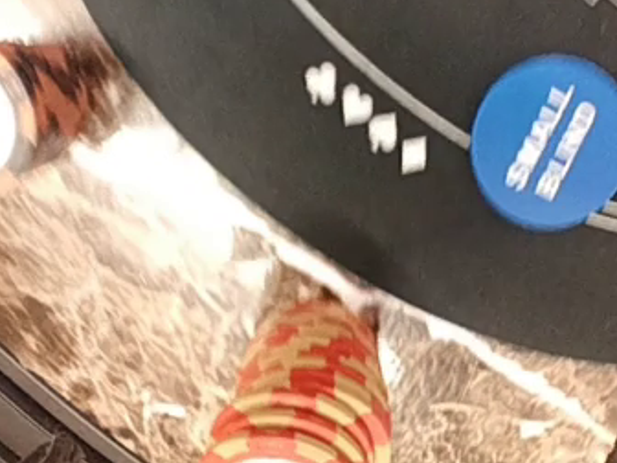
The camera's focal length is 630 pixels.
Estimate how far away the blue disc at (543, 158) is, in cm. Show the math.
Actual size ≈ 5.1 cm
Endpoints: (512, 221), (592, 62)
Size in the image = √((592 − 512)² + (221 − 62)²) = 178 px
Depth = focal length × actual size ÷ size in the image = 630 × 5.1 ÷ 178 = 18.1 cm
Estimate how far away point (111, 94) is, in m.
0.17
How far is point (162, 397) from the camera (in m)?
0.19
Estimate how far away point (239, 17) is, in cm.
16.9
